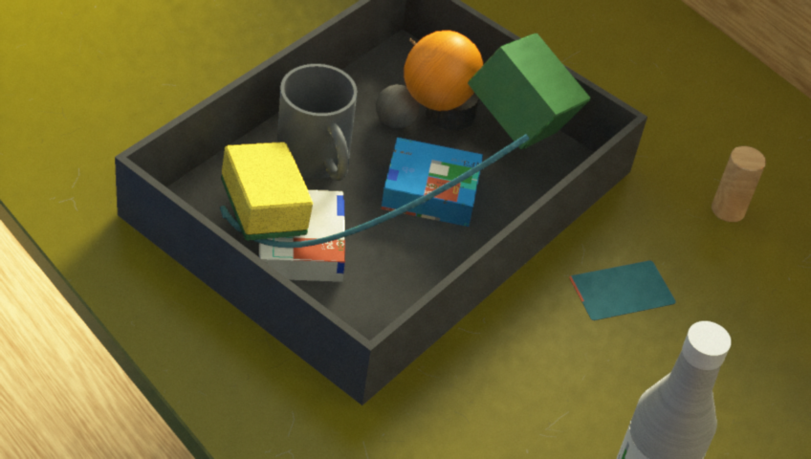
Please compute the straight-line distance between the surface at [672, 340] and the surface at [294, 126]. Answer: Straight line: 0.39 m.
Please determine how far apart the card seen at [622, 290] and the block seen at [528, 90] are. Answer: About 0.20 m apart.
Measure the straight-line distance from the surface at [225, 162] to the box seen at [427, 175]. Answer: Approximately 0.19 m.
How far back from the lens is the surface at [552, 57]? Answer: I'd say 1.42 m.
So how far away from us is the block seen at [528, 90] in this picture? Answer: About 1.38 m.
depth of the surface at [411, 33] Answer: I'd estimate 1.58 m.
